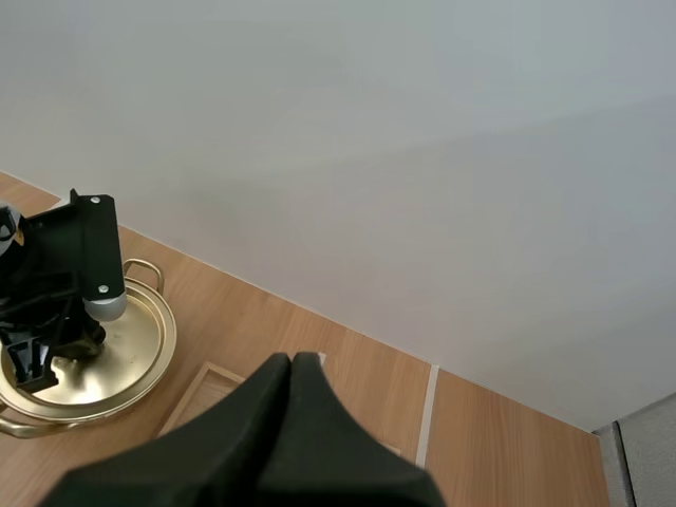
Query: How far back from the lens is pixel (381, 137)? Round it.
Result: 15 in
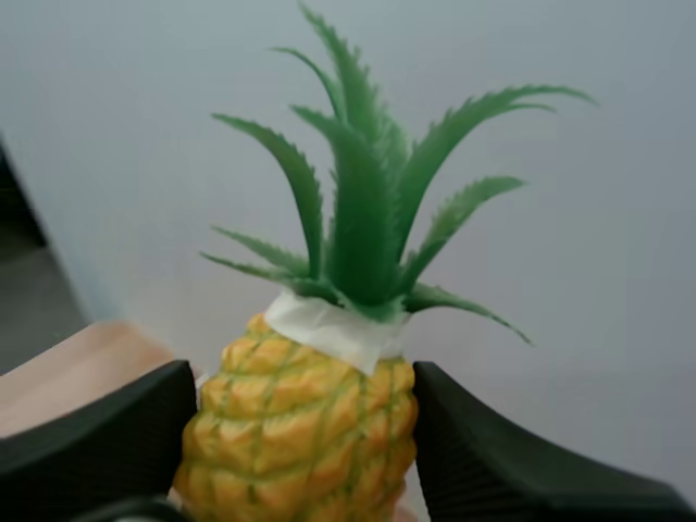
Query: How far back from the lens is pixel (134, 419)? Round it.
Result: 3 in
